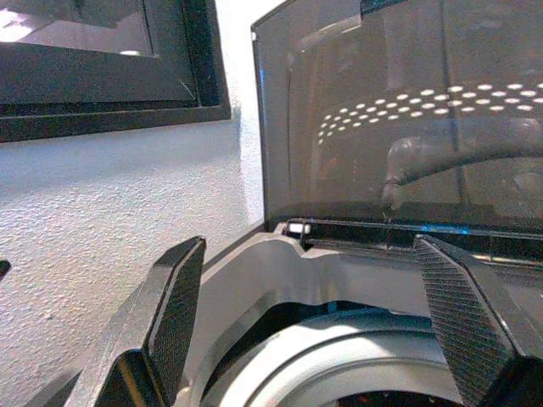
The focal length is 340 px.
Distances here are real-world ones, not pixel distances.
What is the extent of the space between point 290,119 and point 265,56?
8.3 centimetres

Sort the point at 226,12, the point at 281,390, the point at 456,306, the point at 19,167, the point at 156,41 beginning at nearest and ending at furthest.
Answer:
the point at 456,306, the point at 19,167, the point at 281,390, the point at 156,41, the point at 226,12

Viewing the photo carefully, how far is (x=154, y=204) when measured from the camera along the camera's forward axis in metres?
0.49

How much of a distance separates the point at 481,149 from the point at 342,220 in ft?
0.53

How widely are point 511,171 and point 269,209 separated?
0.27m

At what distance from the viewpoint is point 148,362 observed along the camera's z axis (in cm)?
6.8

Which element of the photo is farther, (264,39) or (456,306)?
(264,39)

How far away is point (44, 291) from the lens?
368mm

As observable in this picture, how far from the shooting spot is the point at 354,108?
0.38 meters

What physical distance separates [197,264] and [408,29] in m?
0.34

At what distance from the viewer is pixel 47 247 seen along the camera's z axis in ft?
1.21

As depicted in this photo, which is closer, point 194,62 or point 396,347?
point 396,347

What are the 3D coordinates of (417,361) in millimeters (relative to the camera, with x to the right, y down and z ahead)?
(176, 202, 414)

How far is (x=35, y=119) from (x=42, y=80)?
5.9 centimetres

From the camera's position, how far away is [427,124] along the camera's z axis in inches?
13.77

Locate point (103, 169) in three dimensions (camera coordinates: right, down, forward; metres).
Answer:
(-0.210, -0.034, 0.421)

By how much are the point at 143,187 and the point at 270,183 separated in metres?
0.18

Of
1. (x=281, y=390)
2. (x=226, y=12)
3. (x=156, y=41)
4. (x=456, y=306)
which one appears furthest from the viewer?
(x=226, y=12)

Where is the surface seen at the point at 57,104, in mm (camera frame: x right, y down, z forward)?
(-247, -105, 389)

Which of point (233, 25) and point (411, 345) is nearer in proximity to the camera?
point (411, 345)

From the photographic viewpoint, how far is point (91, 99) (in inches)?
16.75

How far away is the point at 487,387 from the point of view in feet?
0.24

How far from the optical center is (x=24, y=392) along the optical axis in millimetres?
352
